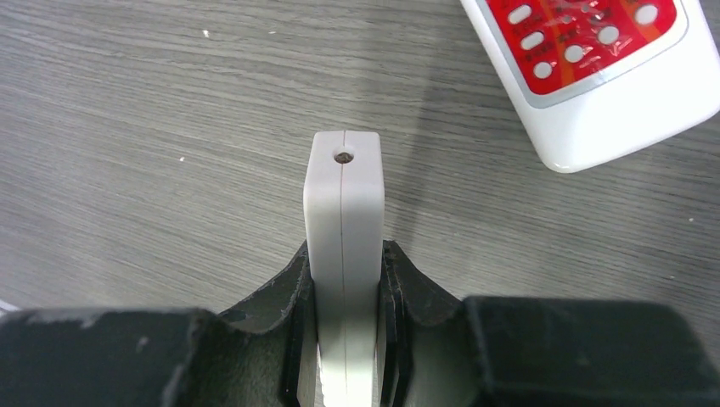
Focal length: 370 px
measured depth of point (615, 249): 0.150 metres
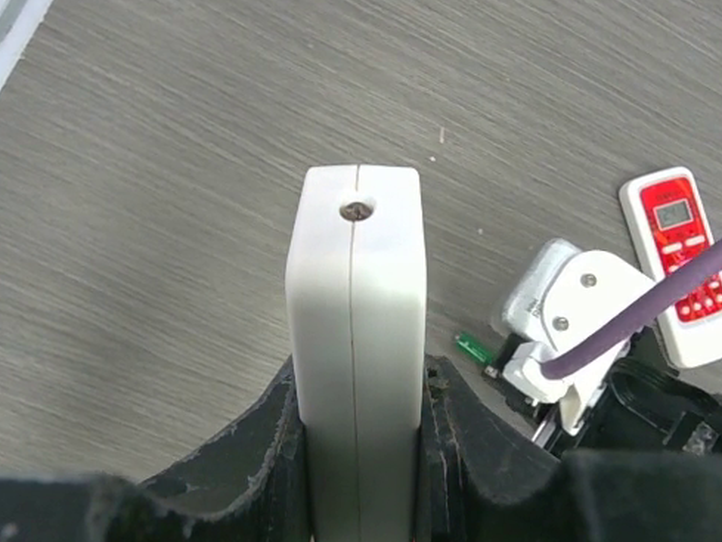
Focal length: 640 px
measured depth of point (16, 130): 0.369 metres
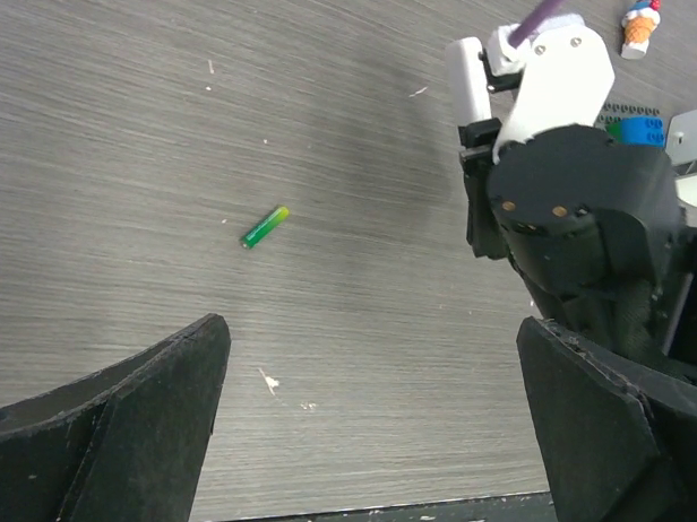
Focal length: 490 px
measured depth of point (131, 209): 0.353 metres
